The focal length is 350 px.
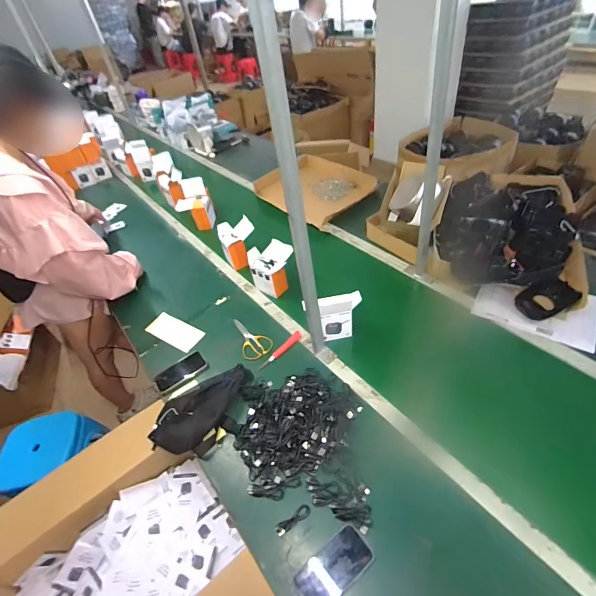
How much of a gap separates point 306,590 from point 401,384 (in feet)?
2.331

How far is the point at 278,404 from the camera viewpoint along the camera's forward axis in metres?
0.833

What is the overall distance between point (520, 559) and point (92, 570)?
35.91 inches

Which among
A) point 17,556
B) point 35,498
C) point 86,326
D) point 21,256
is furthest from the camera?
point 86,326

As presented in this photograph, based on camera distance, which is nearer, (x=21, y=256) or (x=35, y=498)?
(x=35, y=498)

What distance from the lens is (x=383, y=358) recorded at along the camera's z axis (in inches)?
49.14

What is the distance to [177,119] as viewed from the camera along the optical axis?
7.508ft

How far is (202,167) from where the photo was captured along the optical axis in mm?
2488

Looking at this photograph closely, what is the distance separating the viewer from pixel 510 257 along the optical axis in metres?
0.981

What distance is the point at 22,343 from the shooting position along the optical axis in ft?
6.206

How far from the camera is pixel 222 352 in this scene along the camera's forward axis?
1.055 metres

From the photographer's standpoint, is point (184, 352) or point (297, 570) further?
point (184, 352)

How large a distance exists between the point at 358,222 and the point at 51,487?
1.286m

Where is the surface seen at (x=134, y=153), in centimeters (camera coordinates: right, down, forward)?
(-98.1, -86.8, 209.9)

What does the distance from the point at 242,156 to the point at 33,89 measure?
4.653ft

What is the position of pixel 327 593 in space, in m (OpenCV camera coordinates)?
(0.052, 0.519, 0.613)

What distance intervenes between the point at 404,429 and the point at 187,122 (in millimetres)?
2267

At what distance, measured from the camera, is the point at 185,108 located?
234.6 cm

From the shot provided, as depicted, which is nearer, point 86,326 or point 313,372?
point 313,372

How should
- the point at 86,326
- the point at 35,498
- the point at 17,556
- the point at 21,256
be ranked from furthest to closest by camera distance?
the point at 86,326 > the point at 21,256 > the point at 35,498 > the point at 17,556

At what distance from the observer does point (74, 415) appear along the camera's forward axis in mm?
1372

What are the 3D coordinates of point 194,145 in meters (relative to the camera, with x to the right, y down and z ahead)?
(-0.680, -1.009, 2.302)

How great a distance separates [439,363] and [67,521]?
1.105 meters
